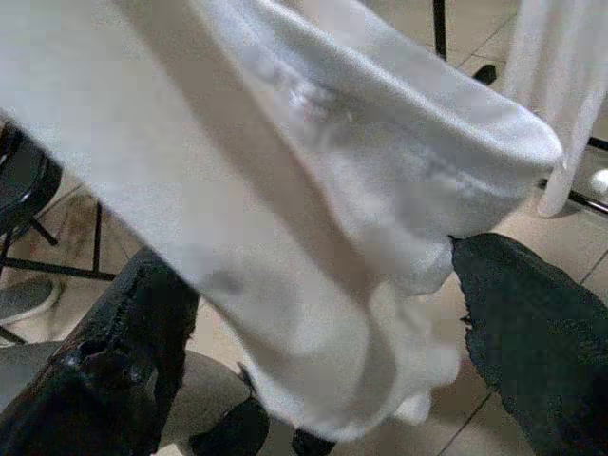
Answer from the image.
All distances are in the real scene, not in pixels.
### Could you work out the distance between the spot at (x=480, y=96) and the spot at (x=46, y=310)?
approx. 117.7 cm

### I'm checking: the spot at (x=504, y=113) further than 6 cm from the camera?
yes

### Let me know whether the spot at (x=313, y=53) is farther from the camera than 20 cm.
no

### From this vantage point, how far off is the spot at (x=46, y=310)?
approx. 99.4 cm

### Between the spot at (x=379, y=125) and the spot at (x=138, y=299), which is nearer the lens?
the spot at (x=138, y=299)

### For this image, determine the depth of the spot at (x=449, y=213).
approx. 9.7 cm

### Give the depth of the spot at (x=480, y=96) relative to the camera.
approx. 9.0 cm

